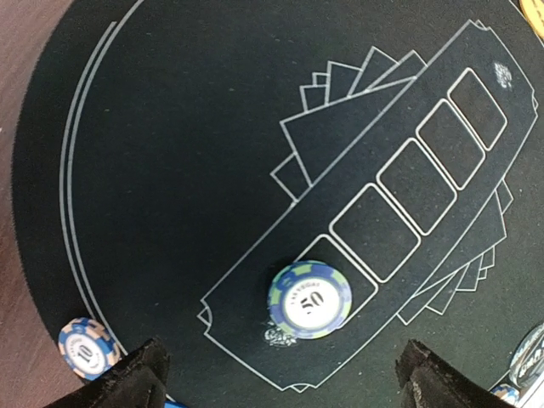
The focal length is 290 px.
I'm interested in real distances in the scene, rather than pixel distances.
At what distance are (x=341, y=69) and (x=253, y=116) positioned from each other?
0.053m

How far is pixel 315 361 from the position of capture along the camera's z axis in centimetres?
14.6

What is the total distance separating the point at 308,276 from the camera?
13.1 cm

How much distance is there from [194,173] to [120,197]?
0.138 feet

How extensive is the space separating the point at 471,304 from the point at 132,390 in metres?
0.190

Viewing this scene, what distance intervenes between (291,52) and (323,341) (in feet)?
0.507

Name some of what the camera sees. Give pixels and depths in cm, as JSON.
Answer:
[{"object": "poker mat", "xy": [171, 153], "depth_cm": 13.2}]

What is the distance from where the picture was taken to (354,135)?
0.137m

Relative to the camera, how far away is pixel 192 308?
0.456ft

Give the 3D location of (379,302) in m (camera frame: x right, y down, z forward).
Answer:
(0.055, 0.049, 0.146)

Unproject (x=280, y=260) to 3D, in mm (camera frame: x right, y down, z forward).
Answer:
(1, 24, 140)

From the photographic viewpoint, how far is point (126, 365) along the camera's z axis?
0.231 ft

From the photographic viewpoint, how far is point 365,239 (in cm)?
14.2

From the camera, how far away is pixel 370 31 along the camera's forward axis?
0.434 feet

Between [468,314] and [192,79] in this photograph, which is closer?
[192,79]

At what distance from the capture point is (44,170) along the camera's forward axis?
12.6 centimetres
